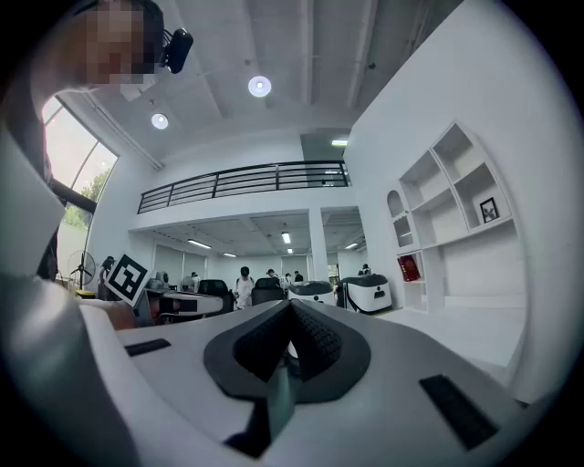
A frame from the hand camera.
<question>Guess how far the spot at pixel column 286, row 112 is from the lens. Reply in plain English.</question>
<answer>From the viewpoint of this photo, the spot at pixel column 286, row 112 is 3.36 meters away.</answer>
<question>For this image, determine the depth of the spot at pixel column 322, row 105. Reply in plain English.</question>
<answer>Relative to the camera, the spot at pixel column 322, row 105 sits at a depth of 3.30 meters.</answer>
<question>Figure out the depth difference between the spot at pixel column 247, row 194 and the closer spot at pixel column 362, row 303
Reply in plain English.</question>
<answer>From the viewpoint, the spot at pixel column 247, row 194 is farther than the spot at pixel column 362, row 303 by approximately 1.34 meters.</answer>
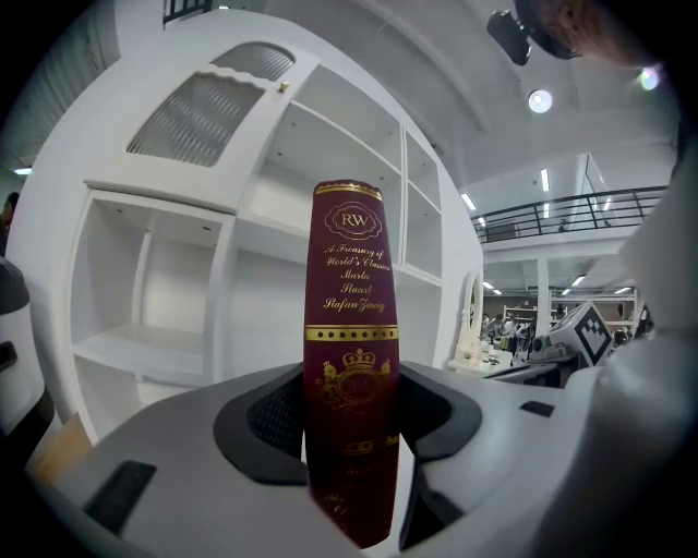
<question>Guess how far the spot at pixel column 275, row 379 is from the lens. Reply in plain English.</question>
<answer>From the viewpoint of this photo, the spot at pixel column 275, row 379 is 0.07 meters away.</answer>
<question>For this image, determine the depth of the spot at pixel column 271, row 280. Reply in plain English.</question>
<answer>Relative to the camera, the spot at pixel column 271, row 280 sits at a depth of 0.50 meters.</answer>
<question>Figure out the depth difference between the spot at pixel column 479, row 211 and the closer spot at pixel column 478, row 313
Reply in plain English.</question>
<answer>From the viewpoint, the spot at pixel column 479, row 211 is farther than the spot at pixel column 478, row 313 by approximately 2.68 meters.</answer>
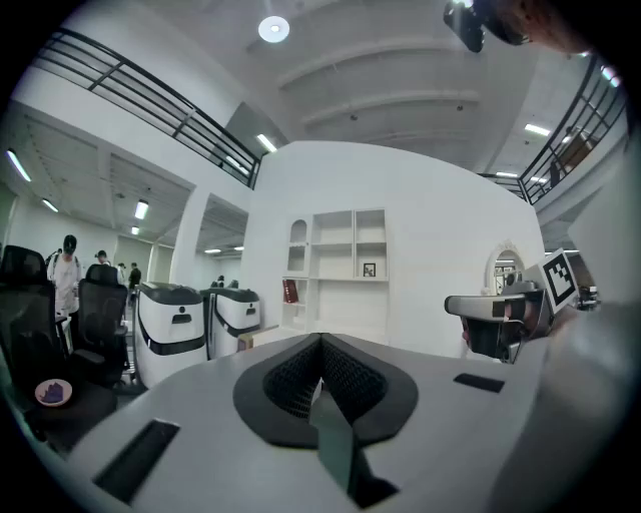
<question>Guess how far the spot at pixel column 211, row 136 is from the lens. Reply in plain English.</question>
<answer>From the viewpoint of this photo, the spot at pixel column 211, row 136 is 1.82 meters away.</answer>
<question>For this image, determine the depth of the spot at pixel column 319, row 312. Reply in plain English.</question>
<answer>Relative to the camera, the spot at pixel column 319, row 312 sits at a depth of 1.56 meters.</answer>
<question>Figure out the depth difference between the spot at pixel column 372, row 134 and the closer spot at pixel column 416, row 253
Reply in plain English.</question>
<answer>From the viewpoint, the spot at pixel column 372, row 134 is farther than the spot at pixel column 416, row 253 by approximately 2.35 meters.</answer>
